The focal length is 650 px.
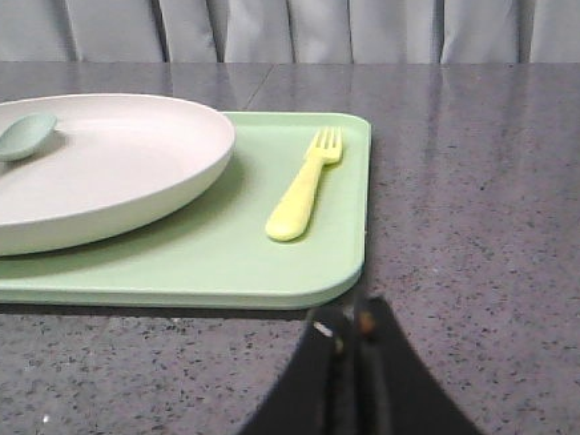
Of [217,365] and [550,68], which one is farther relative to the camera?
[550,68]

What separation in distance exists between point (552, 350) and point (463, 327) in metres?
0.037

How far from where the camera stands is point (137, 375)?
0.266m

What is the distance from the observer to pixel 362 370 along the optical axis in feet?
0.300

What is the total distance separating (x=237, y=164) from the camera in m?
0.459

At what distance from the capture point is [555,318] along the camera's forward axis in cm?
28.2

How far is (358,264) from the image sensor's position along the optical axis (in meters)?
0.307

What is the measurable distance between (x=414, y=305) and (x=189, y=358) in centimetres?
10.1

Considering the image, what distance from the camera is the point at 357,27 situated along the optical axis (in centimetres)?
72.0

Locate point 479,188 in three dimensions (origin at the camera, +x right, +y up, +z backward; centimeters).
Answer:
(12.1, 1.8, -41.1)

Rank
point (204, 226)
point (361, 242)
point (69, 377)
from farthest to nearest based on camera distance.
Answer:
point (204, 226)
point (361, 242)
point (69, 377)

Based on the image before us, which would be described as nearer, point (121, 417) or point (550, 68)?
point (121, 417)

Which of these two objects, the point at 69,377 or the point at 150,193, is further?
the point at 150,193

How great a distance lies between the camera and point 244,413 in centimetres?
24.4

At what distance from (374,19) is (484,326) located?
19.77 inches

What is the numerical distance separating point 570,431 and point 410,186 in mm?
213

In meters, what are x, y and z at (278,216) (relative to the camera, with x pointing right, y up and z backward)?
(-0.006, 0.001, -0.369)

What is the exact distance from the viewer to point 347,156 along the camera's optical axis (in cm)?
46.6

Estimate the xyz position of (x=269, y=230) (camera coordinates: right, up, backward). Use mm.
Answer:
(-11, -7, -358)

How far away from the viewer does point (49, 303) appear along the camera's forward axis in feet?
1.020

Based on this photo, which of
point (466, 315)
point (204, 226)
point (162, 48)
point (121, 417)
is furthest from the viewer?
point (162, 48)

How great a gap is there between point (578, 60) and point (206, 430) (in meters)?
0.626

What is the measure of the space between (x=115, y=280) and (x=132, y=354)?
0.196 feet
